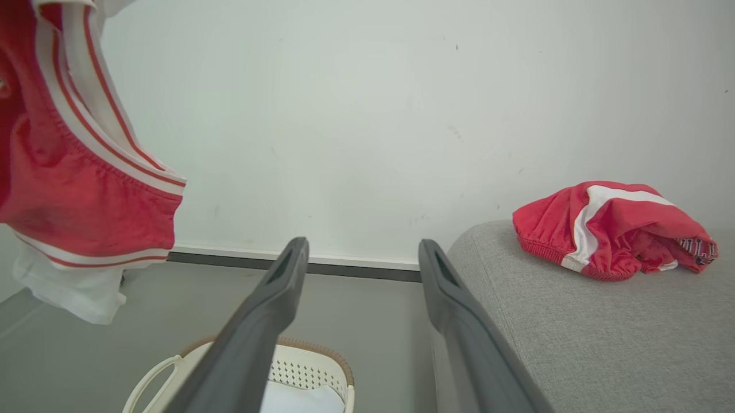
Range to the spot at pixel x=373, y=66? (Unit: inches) ~22.8 inches
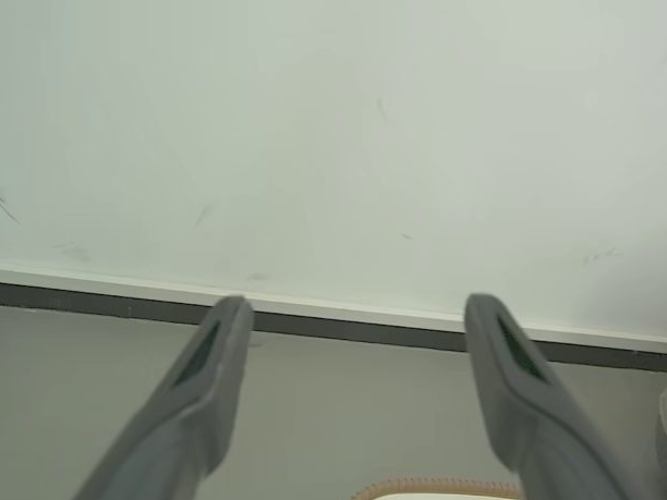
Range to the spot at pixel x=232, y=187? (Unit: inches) ~28.4 inches
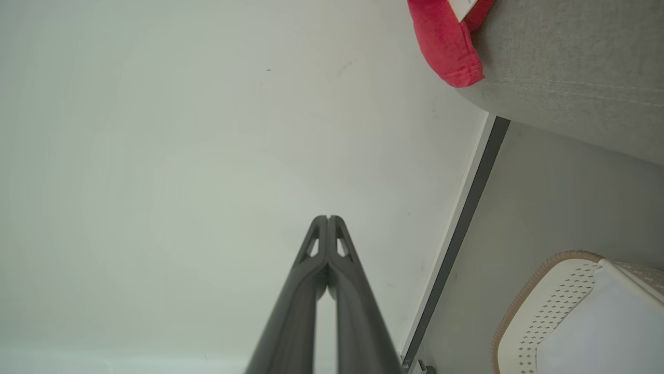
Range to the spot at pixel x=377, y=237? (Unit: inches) ~29.5 inches
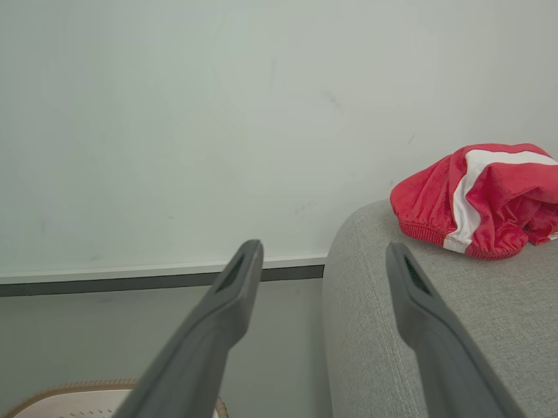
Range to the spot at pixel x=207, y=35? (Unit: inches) ~22.2 inches
